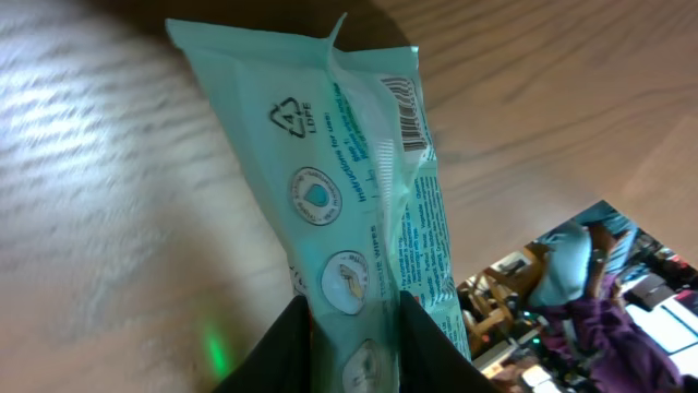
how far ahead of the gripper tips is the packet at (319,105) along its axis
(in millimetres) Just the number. 11
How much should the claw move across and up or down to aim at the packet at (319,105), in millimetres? 6 to the left, 56 up
